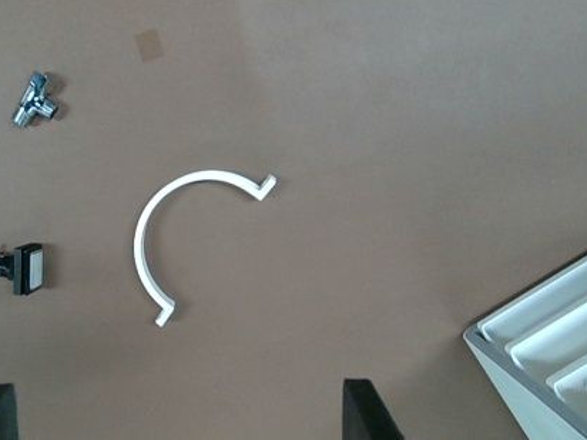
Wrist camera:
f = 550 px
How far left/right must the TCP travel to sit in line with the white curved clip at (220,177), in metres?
Right: 0.013 m
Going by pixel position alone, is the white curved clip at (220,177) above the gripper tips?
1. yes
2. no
1. yes
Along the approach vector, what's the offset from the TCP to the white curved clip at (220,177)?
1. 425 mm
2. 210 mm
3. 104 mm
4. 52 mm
1. 425 mm
